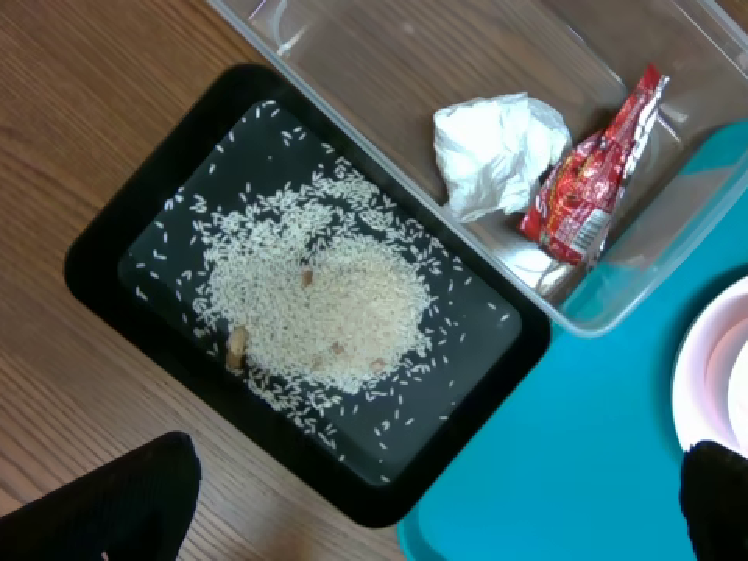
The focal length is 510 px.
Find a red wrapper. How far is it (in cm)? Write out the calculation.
Pixel: (568, 218)
Endpoints: (551, 254), (655, 69)
Size in the image = sqrt((655 - 551)^2 + (254 - 69)^2) = 212 px
Real size ≈ 13.3 cm
Distance = focal length * real size / size in the image = 510 * 13.3 / 212 = 32.0 cm
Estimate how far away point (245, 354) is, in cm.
35.6
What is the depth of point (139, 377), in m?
0.35
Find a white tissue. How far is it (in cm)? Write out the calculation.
Pixel: (501, 134)
Endpoints: (439, 166), (569, 141)
Size in the image = sqrt((569 - 439)^2 + (166 - 141)^2) = 132 px
Real size ≈ 8.5 cm
Distance = focal length * real size / size in the image = 510 * 8.5 / 132 = 32.8 cm
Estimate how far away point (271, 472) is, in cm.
36.3
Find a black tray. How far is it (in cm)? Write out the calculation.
Pixel: (373, 482)
Endpoints: (147, 160), (468, 437)
Size in the image = sqrt((468 - 147)^2 + (437 - 160)^2) = 424 px
Real size ≈ 27.8 cm
Distance = focal length * real size / size in the image = 510 * 27.8 / 424 = 33.4 cm
